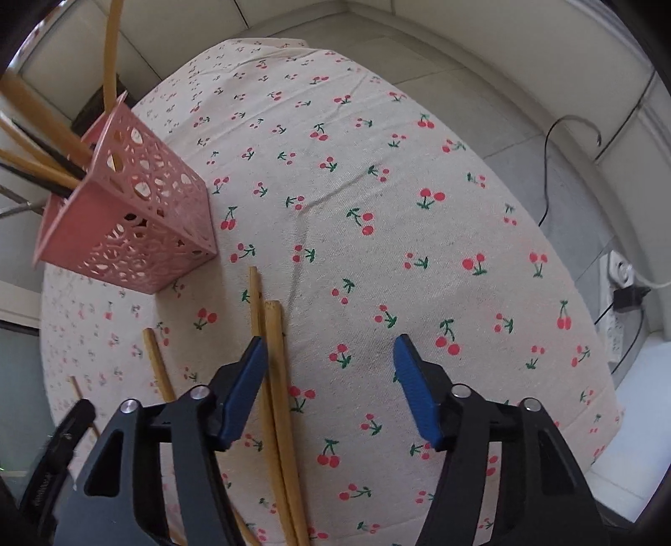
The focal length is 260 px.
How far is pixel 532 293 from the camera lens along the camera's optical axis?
0.110m

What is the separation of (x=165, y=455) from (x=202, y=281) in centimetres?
13.8

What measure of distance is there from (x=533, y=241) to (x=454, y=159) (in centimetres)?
7.1

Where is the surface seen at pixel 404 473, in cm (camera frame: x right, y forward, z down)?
(3.9, 10.3, 10.2)

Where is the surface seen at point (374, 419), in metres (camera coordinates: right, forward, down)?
(0.021, 0.114, 0.071)

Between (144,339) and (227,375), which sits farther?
(144,339)

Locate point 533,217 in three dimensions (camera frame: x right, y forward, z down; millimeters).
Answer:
(374, 361, -112)

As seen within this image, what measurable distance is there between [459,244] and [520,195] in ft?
1.337

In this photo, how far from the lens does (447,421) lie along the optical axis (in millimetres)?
63

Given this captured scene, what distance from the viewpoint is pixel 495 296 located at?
0.378ft

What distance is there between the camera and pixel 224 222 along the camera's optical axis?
160 millimetres

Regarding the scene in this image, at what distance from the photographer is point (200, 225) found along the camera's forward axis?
144 millimetres

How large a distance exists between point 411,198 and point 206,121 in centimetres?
20.0

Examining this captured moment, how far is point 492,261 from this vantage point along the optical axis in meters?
0.120

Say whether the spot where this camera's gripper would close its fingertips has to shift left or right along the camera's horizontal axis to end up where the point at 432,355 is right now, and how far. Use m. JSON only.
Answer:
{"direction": "right", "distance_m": 0.049}

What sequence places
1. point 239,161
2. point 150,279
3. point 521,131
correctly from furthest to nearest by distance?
point 521,131, point 239,161, point 150,279

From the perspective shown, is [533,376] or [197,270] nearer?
[533,376]

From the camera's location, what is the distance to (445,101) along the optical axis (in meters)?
0.457

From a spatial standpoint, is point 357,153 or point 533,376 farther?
point 357,153

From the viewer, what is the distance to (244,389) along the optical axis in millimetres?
83

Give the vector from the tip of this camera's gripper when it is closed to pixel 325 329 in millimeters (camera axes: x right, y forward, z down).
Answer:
(-4, 1, -10)

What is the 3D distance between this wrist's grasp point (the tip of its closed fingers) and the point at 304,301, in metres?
0.029

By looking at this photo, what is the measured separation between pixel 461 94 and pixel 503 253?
59.6cm

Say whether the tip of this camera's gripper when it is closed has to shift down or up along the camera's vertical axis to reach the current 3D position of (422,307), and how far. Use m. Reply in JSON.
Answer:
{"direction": "up", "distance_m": 0.022}

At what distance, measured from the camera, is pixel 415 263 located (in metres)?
0.128

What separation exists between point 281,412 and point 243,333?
0.049 m

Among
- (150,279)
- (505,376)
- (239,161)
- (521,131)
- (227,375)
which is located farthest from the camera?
(521,131)
